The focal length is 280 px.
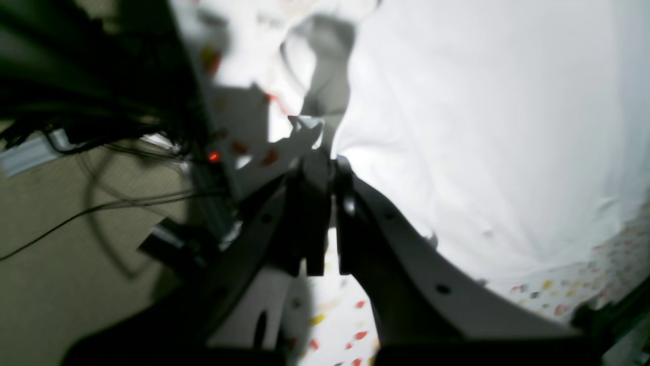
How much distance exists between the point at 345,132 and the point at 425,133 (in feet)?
0.229

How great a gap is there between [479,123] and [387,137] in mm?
95

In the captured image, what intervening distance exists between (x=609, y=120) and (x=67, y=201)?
3.465ft

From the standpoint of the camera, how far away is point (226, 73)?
0.164m

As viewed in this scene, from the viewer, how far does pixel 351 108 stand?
0.194m

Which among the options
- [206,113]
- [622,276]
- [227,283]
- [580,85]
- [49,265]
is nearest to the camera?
[227,283]

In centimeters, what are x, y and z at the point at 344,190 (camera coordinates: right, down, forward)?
(0.6, 0.2, 9.0)

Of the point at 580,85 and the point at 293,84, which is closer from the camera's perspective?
the point at 293,84

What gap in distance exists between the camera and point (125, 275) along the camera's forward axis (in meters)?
0.798

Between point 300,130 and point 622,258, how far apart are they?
0.503 m

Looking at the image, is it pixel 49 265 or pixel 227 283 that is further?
pixel 49 265

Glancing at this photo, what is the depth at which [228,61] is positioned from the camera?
0.163 m

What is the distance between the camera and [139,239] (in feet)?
2.588

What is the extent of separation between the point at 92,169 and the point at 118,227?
16.8 cm

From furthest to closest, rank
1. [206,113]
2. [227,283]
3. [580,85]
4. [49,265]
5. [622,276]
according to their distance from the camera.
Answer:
[49,265] → [622,276] → [580,85] → [206,113] → [227,283]

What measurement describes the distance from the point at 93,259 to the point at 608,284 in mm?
1097

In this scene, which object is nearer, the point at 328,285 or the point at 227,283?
the point at 227,283

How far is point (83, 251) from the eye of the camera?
0.737 m

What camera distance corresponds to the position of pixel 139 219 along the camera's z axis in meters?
0.777

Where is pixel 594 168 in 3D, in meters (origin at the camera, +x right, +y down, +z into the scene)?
(0.313, -0.018, 0.319)

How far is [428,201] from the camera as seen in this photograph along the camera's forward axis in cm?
23.1

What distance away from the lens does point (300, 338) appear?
0.698 feet

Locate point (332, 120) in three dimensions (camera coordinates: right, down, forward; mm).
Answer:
(5, -43, 192)
